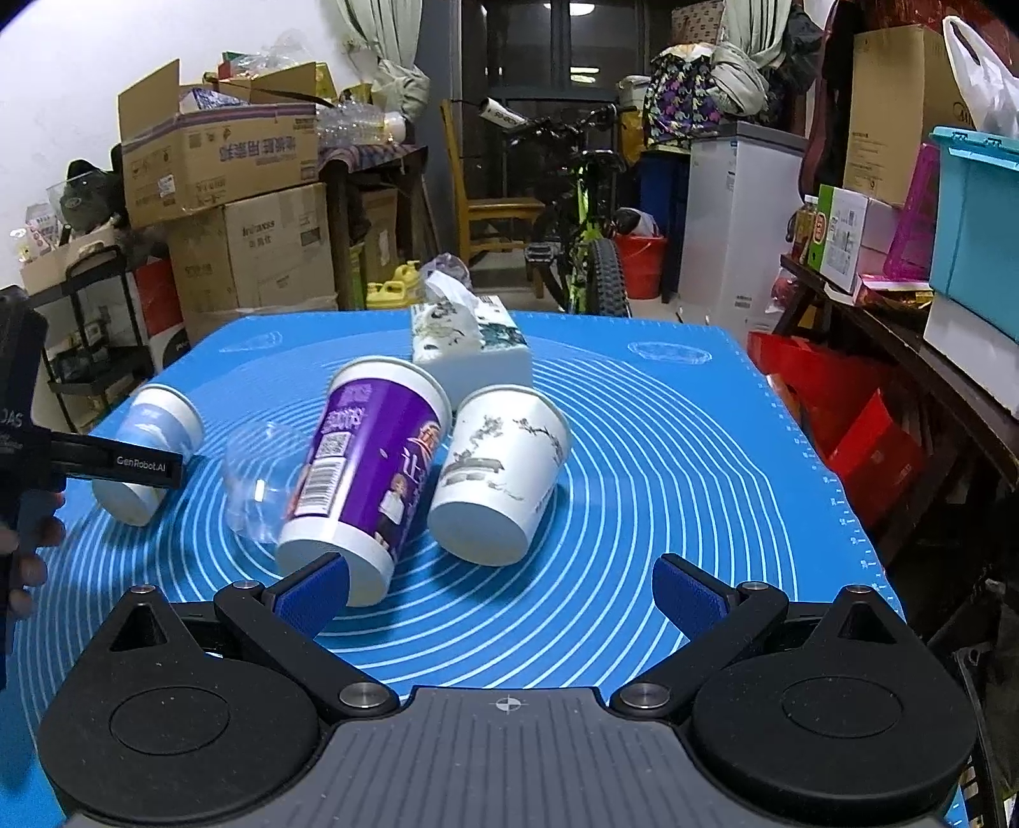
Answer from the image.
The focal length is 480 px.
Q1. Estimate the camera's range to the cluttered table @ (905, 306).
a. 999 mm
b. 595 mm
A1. b

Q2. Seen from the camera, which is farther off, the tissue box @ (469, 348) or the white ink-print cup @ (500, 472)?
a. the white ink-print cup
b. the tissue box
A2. b

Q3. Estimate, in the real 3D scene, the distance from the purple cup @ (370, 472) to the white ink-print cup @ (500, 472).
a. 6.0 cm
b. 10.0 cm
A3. a

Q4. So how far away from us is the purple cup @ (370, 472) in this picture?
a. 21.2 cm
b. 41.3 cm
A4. a

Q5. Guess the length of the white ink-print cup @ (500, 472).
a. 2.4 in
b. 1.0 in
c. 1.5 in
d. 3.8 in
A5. d

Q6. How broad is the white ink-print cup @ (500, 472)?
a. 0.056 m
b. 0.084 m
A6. a

